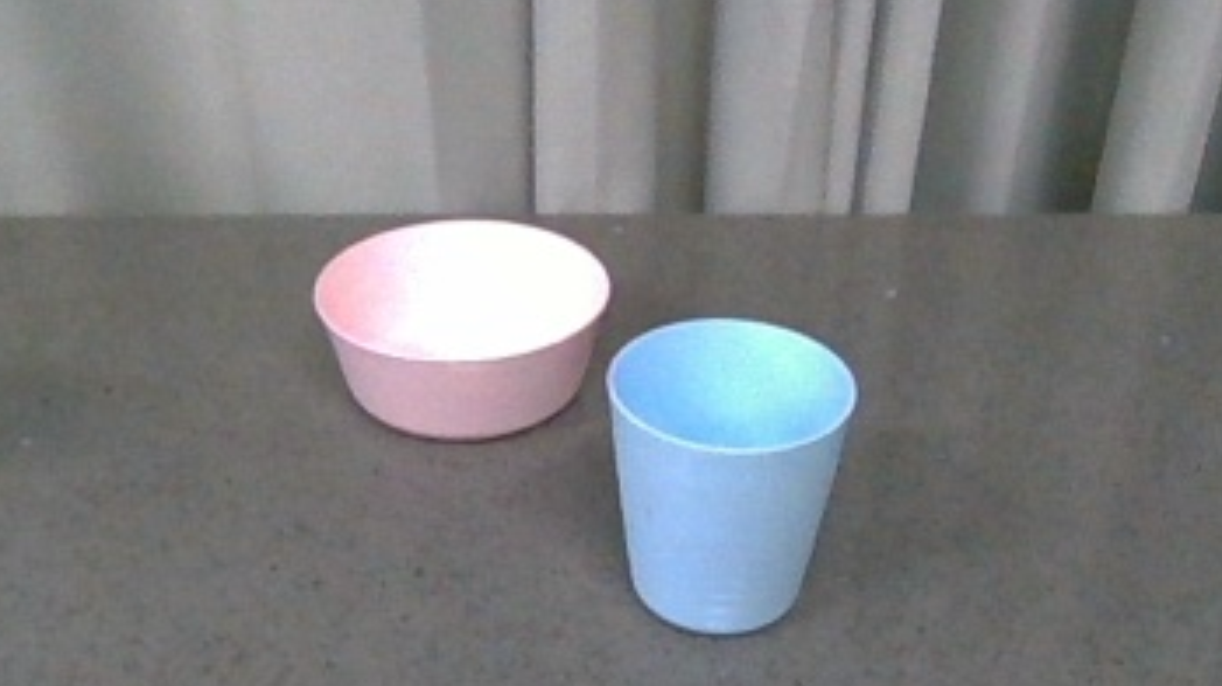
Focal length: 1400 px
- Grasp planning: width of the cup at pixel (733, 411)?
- 65 millimetres
